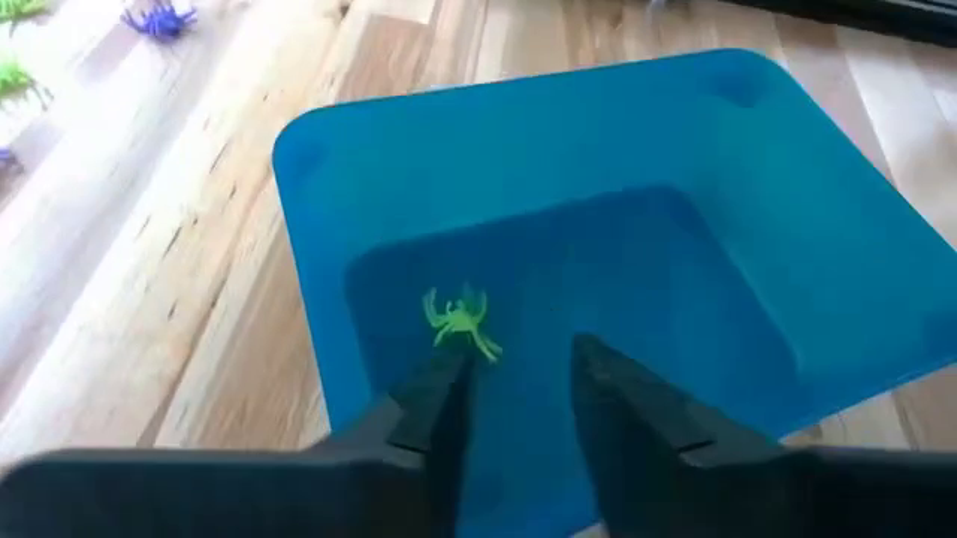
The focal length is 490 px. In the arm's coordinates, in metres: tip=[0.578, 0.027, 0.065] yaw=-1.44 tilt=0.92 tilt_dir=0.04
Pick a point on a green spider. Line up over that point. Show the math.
Green spider: at (459, 320)
Going straight down, the gripper lands at: (490, 433)
Error right in the image ≈ -0.012 m
Error up in the image ≈ 0.041 m
Image right, in the arm's axes = (cos(yaw), sin(yaw)) = (cos(-1.44), sin(-1.44)) = (0.130, -0.991)
Image up, in the arm's axes = (-sin(yaw), cos(yaw)) = (0.991, 0.130)
Move = error right × image right + error up × image up = -0.012 × (0.130, -0.991) + 0.041 × (0.991, 0.130) = (0.039, 0.017) m
Target = tip + move = (0.578, 0.027) + (0.039, 0.017) = (0.617, 0.044) m
Length of the move = √(0.039² + 0.017²) = 0.043 m
Already lined up (within 0.02 m)? 0.043 ≥ 0.02, so no
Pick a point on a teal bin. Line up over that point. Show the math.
Teal bin: at (646, 196)
Going straight down, the gripper lands at: (490, 433)
Error right in the image ≈ 0.075 m
Error up in the image ≈ 0.109 m
Image right, in the arm's axes = (cos(yaw), sin(yaw)) = (cos(-1.44), sin(-1.44)) = (0.130, -0.991)
Image up, in the arm's axes = (-sin(yaw), cos(yaw)) = (0.991, 0.130)
Move = error right × image right + error up × image up = 0.075 × (0.130, -0.991) + 0.109 × (0.991, 0.130) = (0.118, -0.060) m
Target = tip + move = (0.578, 0.027) + (0.118, -0.060) = (0.696, -0.033) m
Length of the move = √(0.118² + (-0.060)²) = 0.132 m
Already lined up (within 0.02 m)? 0.132 ≥ 0.02, so no
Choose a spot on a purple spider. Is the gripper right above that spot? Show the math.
Purple spider: at (157, 29)
Going straight down, the gripper lands at: (490, 433)
Error right in the image ≈ -0.169 m
Error up in the image ≈ 0.193 m
Image right, in the arm's axes = (cos(yaw), sin(yaw)) = (cos(-1.44), sin(-1.44)) = (0.130, -0.991)
Image up, in the arm's axes = (-sin(yaw), cos(yaw)) = (0.991, 0.130)
Move = error right × image right + error up × image up = -0.169 × (0.130, -0.991) + 0.193 × (0.991, 0.130) = (0.169, 0.193) m
Target = tip + move = (0.578, 0.027) + (0.169, 0.193) = (0.747, 0.220) m
Length of the move = √(0.169² + 0.193²) = 0.257 m
Lined up (within 0.02 m)? 0.257 ≥ 0.02, so no
